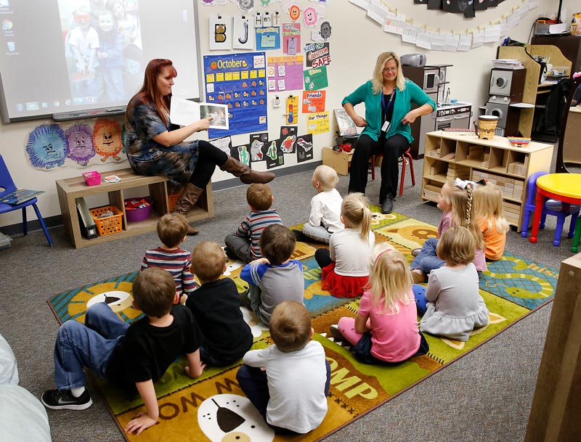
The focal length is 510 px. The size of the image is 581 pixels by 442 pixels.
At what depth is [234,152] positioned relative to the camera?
4.86 metres

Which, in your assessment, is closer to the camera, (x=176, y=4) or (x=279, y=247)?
(x=279, y=247)

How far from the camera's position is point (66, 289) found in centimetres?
309

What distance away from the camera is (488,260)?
11.0 feet

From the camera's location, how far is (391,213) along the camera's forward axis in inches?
168

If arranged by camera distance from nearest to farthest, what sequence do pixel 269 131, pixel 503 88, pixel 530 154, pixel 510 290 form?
pixel 510 290 → pixel 530 154 → pixel 269 131 → pixel 503 88

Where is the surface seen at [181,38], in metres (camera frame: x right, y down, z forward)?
(-0.91, -1.52, 4.25)

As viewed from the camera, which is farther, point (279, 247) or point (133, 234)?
point (133, 234)

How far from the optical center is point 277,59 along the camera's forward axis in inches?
192

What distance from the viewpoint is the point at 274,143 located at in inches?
201

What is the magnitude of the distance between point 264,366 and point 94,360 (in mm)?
700

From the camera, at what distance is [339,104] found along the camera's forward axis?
18.1ft

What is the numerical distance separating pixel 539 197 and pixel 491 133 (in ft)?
2.32

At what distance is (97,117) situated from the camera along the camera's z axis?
4.02 meters

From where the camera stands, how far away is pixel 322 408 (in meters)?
1.89

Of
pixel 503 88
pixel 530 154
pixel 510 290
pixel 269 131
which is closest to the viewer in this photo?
pixel 510 290

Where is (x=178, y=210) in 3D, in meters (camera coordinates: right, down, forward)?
(-0.89, -0.08, 4.04)

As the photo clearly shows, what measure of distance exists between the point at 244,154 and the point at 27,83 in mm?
1944

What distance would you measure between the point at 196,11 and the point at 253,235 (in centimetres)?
223

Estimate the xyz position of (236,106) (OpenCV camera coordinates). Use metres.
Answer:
(-0.50, -1.06, 4.72)

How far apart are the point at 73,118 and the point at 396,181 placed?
2.62 metres

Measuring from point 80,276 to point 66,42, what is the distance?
175 centimetres
